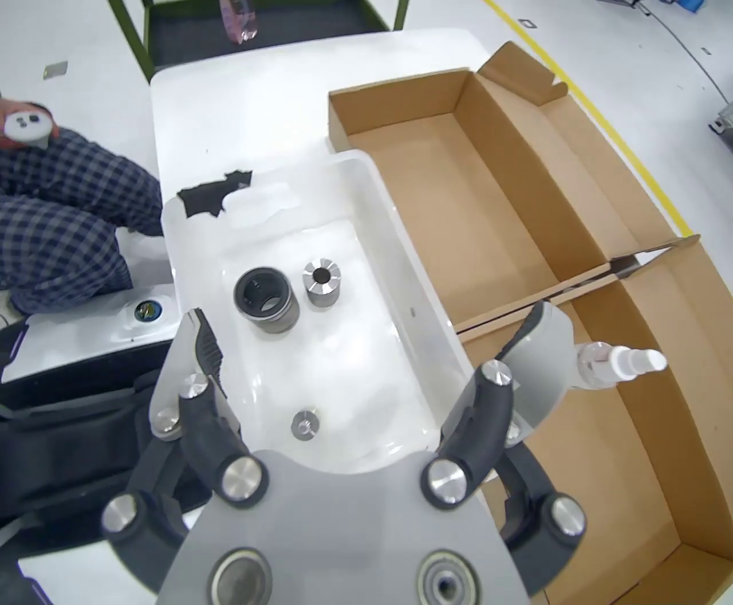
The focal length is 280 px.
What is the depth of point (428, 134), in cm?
39.9
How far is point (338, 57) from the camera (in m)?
0.45
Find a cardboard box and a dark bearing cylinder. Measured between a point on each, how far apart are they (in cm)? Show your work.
Cardboard box: at (517, 204), depth ≈ 35.9 cm
Dark bearing cylinder: at (263, 293), depth ≈ 28.2 cm
Offset in the image plane ≈ 33.6 cm
Depth offset = 35.9 − 28.2 = 7.7 cm
Total distance = √(offset in the image plane² + depth offset²) = √(33.6² + 7.7²) = 34.5 cm
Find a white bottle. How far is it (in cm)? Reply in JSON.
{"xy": [602, 366], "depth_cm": 19.8}
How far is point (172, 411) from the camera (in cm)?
8.4
